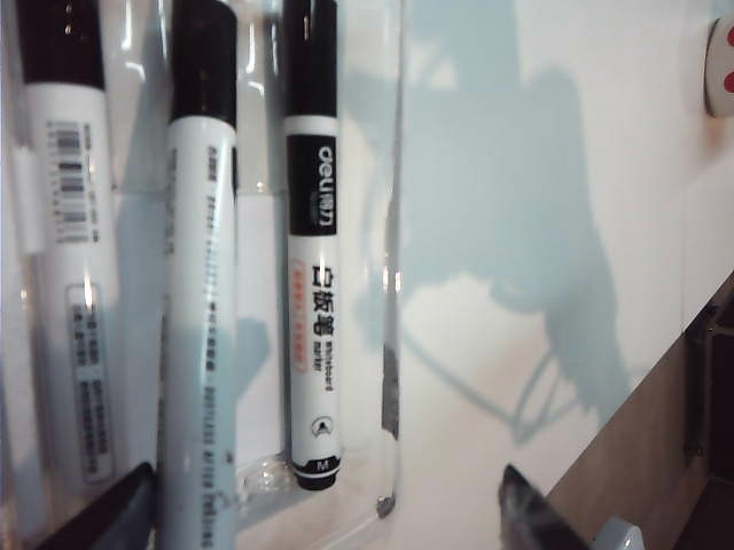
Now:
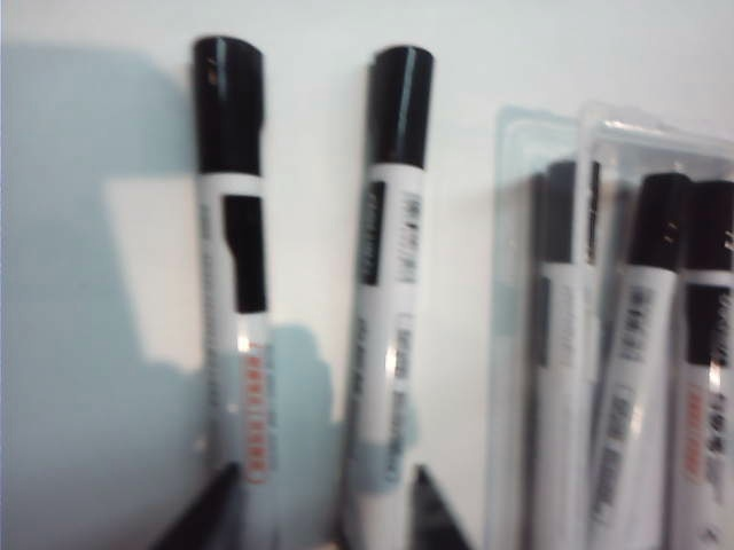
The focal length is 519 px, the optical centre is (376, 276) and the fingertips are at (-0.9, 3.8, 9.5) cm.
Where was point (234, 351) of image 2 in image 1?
out of view
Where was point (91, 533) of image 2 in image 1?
out of view
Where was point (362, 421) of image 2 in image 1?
out of view
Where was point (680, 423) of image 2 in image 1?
[290, 307]
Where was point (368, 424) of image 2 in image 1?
out of view
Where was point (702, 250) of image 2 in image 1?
[300, 90]
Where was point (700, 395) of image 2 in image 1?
[303, 272]
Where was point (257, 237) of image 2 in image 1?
out of view
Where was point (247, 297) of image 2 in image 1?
out of view
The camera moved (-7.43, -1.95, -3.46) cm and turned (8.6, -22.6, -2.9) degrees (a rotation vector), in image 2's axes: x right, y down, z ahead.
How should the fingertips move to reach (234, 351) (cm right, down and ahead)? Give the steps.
Match in image 1: out of view, so can't triangulate
Estimated depth: about 12.4 cm
Right of the camera = (x - centre x) * depth / focal length = (234 - 376) * 12.4 / 519 = -3.4 cm
Down from the camera = (y - centre y) * depth / focal length = (351 - 276) * 12.4 / 519 = 1.8 cm
Offset = (right, down, depth) - fingertips = (-3.4, 1.8, 12.4) - (-0.9, 3.8, 9.5) = (-2.5, -2.0, 2.9) cm
Between the fingers? no
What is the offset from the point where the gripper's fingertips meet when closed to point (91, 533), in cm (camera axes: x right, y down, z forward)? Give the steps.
Match in image 1: out of view, so can't triangulate
Estimated depth: about 12.6 cm
Right of the camera = (x - centre x) * depth / focal length = (91 - 376) * 12.6 / 519 = -6.9 cm
Down from the camera = (y - centre y) * depth / focal length = (533 - 276) * 12.6 / 519 = 6.2 cm
Offset = (right, down, depth) - fingertips = (-6.9, 6.2, 12.6) - (-0.9, 3.8, 9.5) = (-6.0, 2.4, 3.1) cm
Between the fingers? no
